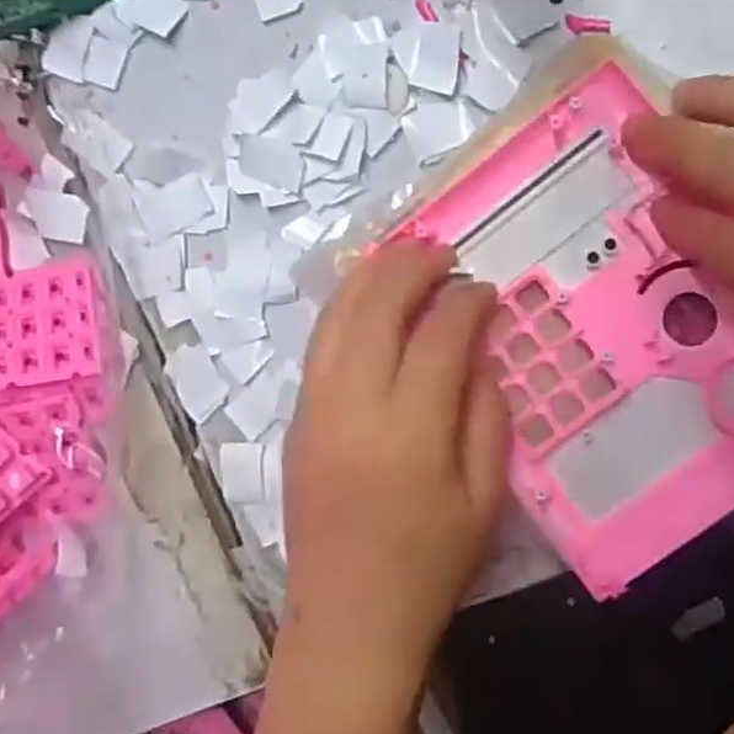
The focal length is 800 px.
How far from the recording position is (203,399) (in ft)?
1.308

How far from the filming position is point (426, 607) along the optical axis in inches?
11.16

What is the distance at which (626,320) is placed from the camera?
0.985 feet

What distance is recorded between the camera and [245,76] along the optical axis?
1.189ft

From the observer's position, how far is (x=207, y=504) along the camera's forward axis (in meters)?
0.395

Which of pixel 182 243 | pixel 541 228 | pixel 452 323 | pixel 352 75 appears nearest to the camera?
pixel 452 323

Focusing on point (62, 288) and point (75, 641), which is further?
point (75, 641)

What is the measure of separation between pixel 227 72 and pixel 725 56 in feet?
0.727

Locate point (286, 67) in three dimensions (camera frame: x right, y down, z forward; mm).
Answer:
(-34, -135, 358)

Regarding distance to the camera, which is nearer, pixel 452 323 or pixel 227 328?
pixel 452 323

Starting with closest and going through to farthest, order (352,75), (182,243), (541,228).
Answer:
(541,228), (352,75), (182,243)

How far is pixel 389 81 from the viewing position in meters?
0.343

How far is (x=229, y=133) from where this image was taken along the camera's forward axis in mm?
370

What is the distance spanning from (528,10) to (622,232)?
0.111 metres

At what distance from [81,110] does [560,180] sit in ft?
0.739

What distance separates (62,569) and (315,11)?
276mm

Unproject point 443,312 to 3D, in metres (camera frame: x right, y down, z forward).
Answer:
(0.029, -0.021, 0.285)

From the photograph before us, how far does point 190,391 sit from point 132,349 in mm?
33

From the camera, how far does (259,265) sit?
0.380 meters

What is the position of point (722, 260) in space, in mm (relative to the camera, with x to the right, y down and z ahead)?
(123, -37, 258)

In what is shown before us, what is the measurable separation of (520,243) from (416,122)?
2.98 inches

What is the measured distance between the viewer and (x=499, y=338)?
0.317 m

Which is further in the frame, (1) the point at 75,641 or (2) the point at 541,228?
(1) the point at 75,641
